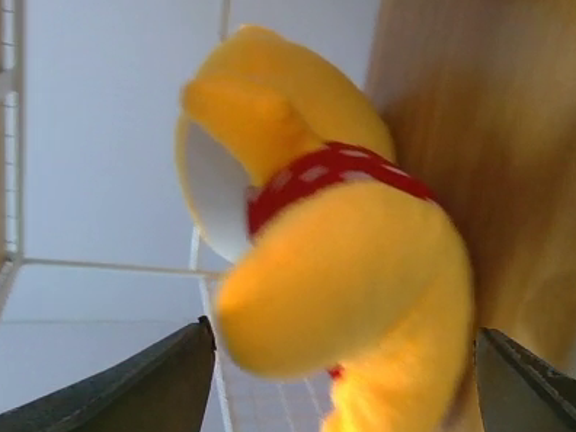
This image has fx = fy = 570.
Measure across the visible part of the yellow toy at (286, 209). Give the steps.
Physical size ≈ 13.5 cm
Edge pixels: (196, 77), (435, 427)
Size in pixels = sqrt((435 - 196)^2 + (427 - 77)^2) = 424 px
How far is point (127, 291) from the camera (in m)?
0.507
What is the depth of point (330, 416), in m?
0.181
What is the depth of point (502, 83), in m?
0.170
